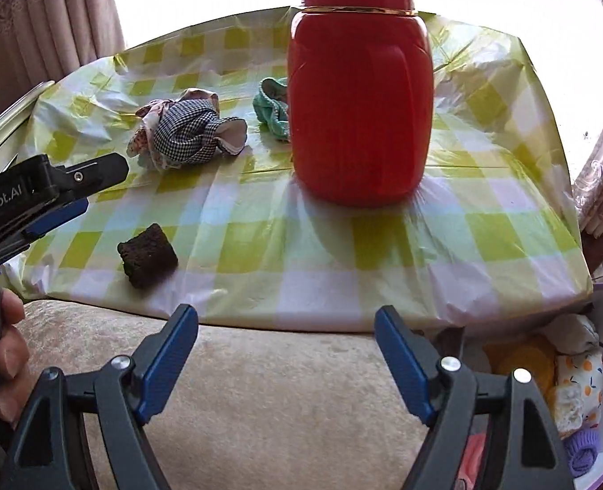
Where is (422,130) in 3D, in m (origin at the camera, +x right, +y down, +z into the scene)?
(0.095, -0.088, 0.185)

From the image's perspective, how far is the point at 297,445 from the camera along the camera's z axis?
10.0 centimetres

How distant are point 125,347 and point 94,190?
0.418ft

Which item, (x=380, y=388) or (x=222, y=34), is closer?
(x=380, y=388)

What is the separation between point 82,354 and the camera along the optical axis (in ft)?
0.54

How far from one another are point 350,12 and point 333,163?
0.12 meters

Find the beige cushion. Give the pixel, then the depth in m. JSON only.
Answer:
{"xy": [260, 403], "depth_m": 0.117}

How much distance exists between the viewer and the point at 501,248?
0.653 ft

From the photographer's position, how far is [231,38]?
0.47 m

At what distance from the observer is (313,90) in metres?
0.17

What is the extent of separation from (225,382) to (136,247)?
144 millimetres

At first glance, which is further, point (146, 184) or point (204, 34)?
point (204, 34)

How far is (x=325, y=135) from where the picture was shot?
0.20 m

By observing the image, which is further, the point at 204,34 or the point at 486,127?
the point at 204,34

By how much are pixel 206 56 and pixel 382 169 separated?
0.54 metres

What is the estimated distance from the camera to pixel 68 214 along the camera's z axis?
6.12 inches

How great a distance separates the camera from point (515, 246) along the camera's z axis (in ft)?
0.65

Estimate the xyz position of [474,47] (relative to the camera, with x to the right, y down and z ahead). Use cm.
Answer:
(28.9, -31.4, 28.8)
